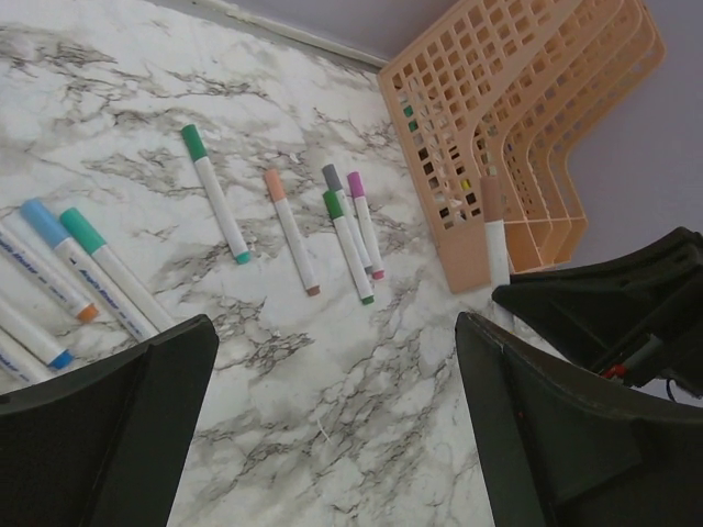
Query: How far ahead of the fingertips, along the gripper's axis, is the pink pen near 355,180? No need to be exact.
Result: Something like 30 centimetres.
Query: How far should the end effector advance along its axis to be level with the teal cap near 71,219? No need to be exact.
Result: Something like 12 centimetres.
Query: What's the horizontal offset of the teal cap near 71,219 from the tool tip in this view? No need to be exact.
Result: It's 17 centimetres left.
